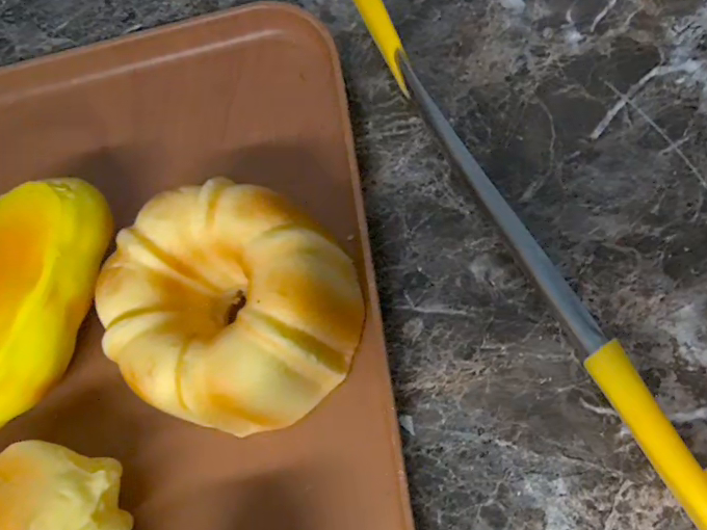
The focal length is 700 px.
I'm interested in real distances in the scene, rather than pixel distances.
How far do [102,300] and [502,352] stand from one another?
14.5 centimetres

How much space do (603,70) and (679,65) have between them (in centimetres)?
3.2

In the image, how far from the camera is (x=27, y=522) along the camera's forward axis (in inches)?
10.09

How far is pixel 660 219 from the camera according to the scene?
0.27 m

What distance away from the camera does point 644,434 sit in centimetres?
22.3

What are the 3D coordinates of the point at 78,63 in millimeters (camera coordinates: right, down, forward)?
(-114, -80, 362)

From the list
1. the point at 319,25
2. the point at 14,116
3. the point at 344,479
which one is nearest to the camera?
the point at 344,479

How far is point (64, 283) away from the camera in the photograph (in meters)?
0.29

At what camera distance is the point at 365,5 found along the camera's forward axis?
31.0 cm

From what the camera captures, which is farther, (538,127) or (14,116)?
(14,116)

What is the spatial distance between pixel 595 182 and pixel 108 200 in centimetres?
20.9

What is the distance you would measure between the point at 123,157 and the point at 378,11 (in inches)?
5.01

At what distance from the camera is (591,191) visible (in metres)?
0.28

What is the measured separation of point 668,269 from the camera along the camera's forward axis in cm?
26.1

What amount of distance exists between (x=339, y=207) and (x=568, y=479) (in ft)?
0.46

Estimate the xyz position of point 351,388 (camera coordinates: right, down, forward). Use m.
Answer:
(0.002, 0.046, 0.282)

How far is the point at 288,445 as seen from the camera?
0.28 meters

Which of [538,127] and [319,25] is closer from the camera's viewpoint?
[538,127]

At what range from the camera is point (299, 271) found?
0.842ft

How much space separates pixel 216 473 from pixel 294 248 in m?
0.09

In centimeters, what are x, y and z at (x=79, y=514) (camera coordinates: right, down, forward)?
(-8.8, 8.0, 25.8)

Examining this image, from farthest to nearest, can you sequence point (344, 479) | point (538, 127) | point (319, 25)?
point (319, 25) → point (538, 127) → point (344, 479)
